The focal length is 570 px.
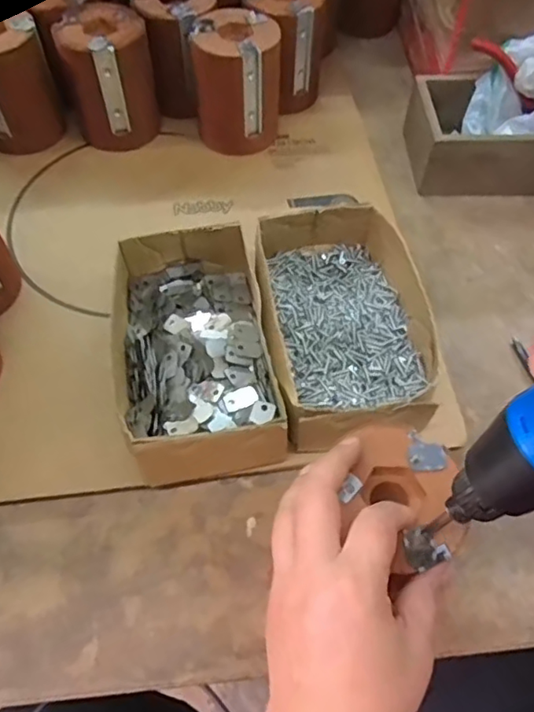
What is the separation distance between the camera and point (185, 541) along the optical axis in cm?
37.2

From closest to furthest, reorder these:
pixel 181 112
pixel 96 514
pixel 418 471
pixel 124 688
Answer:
1. pixel 418 471
2. pixel 124 688
3. pixel 96 514
4. pixel 181 112

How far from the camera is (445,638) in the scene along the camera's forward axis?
1.125 ft

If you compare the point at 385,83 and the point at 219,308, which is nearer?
the point at 219,308

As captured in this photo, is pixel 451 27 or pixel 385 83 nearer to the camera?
pixel 451 27

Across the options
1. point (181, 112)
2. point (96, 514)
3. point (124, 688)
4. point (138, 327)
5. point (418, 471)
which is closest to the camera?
point (418, 471)

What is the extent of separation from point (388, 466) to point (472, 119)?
0.408m

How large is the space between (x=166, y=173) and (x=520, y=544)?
1.453 feet

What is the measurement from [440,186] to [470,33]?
13.5 centimetres

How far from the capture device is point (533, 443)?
19.1 centimetres

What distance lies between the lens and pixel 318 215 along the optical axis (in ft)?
1.483

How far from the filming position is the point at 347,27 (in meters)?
0.700

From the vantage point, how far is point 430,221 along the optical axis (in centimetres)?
53.9

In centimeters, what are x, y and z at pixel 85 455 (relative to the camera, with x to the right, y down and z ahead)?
(-12.6, 7.0, 40.1)

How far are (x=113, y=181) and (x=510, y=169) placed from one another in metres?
0.372

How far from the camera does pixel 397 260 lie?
1.421ft

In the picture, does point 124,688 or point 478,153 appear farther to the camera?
point 478,153

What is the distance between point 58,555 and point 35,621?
0.129 ft

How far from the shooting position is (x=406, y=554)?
10.76 inches

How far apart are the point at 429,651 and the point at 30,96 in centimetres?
53.8

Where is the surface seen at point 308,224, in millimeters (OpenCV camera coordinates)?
(33, -104, 457)

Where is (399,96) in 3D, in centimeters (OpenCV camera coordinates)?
(14.8, -28.8, 64.0)

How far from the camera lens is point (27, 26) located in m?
0.506
